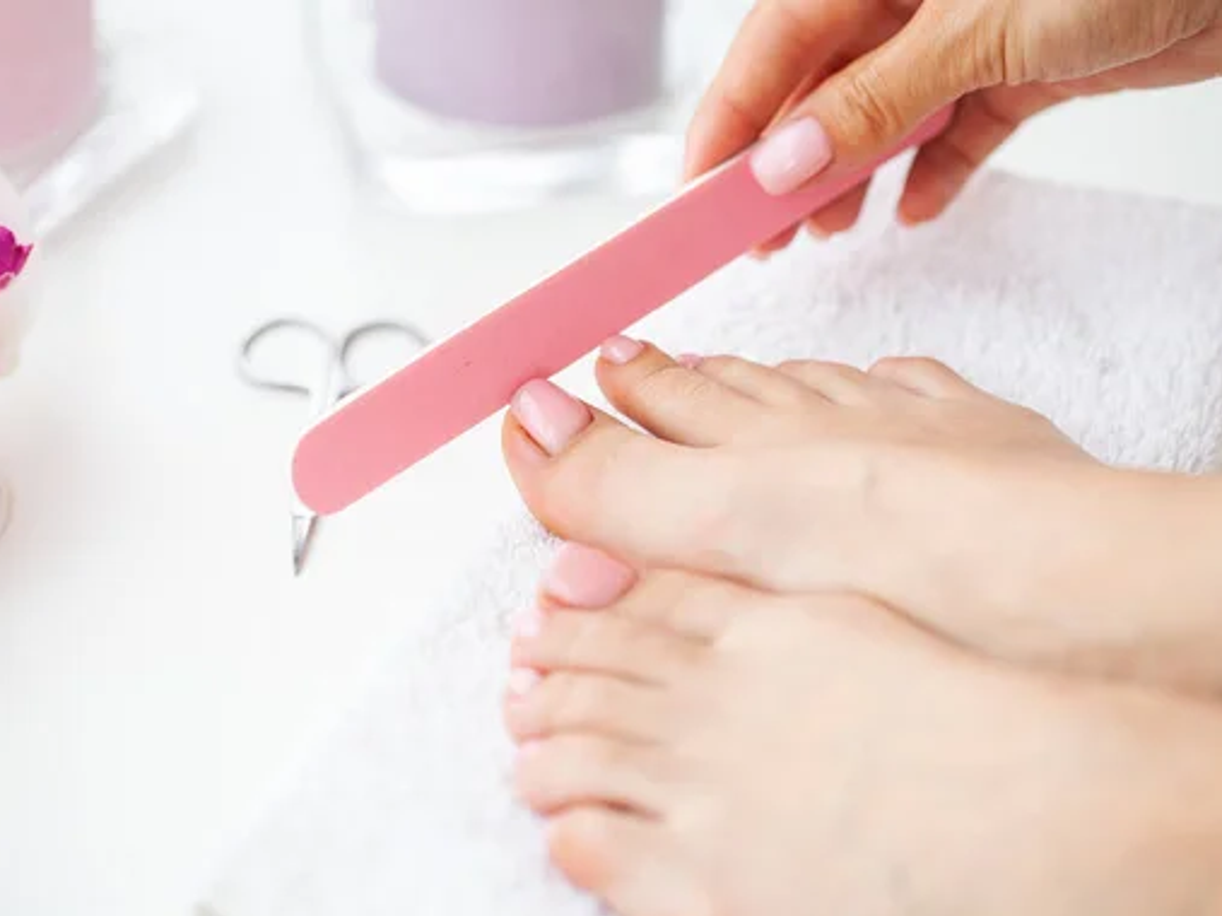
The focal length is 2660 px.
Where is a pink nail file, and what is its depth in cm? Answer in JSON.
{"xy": [553, 329], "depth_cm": 64.6}
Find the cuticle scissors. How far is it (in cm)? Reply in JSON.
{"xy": [321, 389], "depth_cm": 67.9}
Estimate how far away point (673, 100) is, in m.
0.778
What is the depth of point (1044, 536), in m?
0.595
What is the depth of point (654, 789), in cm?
58.3
